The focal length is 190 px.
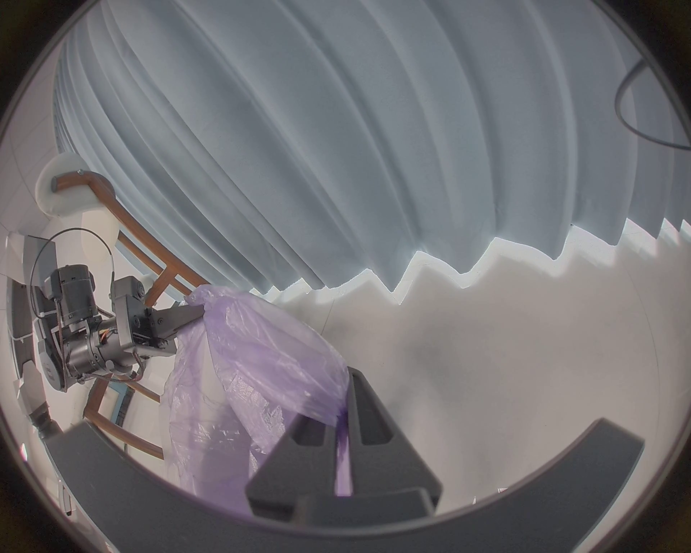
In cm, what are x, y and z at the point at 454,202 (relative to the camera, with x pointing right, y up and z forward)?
(18.2, 12.5, 26.8)

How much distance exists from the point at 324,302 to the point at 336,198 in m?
0.378

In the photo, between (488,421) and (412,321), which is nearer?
(488,421)

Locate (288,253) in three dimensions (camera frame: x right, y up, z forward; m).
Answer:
(-0.158, 0.068, 0.497)

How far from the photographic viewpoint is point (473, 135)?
223mm

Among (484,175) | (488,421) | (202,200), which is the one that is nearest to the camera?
(488,421)

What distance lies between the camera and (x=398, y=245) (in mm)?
429

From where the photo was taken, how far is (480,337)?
0.296m

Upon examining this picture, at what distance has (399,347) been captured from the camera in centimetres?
37.6

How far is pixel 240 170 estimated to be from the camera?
1.080ft

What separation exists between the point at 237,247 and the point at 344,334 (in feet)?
1.483

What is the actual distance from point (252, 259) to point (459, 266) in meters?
0.628

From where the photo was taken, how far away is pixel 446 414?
243 mm

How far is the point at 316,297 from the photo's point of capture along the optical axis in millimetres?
643

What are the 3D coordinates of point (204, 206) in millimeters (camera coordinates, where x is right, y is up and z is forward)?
(-427, 216, 459)

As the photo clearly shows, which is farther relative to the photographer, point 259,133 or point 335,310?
point 335,310

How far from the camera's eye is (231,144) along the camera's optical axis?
0.294 m

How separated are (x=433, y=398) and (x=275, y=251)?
0.605 m

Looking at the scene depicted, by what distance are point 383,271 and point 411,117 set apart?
302mm

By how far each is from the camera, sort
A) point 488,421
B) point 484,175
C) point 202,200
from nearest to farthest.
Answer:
point 488,421
point 484,175
point 202,200

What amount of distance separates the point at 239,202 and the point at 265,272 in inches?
12.33

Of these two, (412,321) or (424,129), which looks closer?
(424,129)

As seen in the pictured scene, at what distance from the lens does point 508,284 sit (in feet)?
1.048
